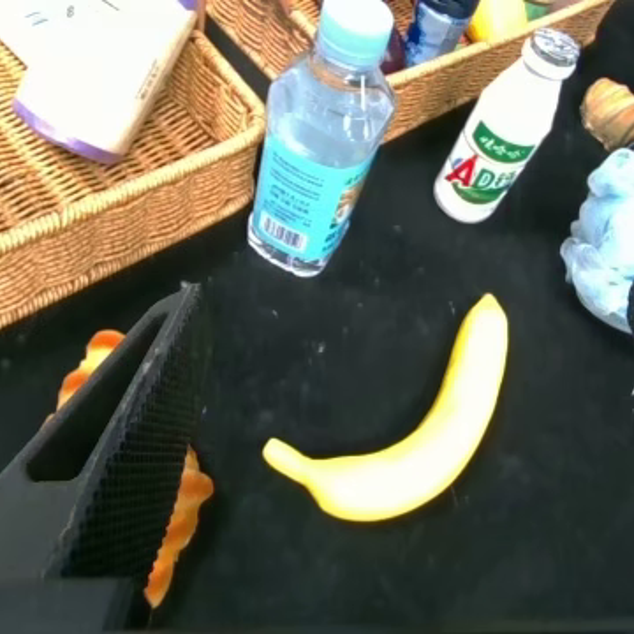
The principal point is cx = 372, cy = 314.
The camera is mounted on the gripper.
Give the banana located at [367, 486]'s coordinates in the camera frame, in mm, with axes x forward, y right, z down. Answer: (292, -3, 89)
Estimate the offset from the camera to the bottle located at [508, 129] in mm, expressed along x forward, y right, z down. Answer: (366, 87, -119)
